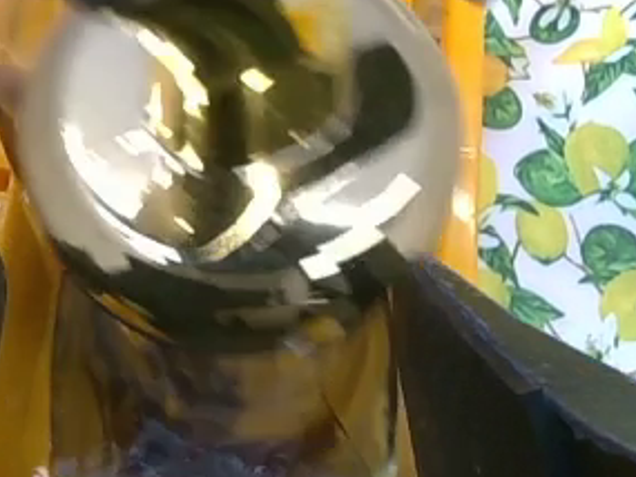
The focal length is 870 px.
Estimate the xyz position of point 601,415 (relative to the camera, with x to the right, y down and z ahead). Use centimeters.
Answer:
(2.6, 1.6, 8.6)

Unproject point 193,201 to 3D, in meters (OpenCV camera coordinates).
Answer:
(-0.019, -0.006, 0.132)

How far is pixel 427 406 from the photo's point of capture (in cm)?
13.5

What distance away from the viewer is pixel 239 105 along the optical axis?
13.6 cm

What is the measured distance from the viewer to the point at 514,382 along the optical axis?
0.10m

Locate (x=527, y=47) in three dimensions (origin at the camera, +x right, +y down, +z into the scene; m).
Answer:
(0.079, -0.072, 0.330)

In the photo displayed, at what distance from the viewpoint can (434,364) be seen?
0.417 feet

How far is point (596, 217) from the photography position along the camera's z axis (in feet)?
1.03

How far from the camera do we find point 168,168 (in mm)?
131

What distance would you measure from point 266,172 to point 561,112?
21.2 centimetres

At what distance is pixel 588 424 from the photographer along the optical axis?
0.272 feet

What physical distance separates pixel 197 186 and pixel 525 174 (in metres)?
0.21

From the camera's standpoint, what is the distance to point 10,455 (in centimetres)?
29.1

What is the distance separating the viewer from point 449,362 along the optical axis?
0.390ft

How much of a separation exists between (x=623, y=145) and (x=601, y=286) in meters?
0.05
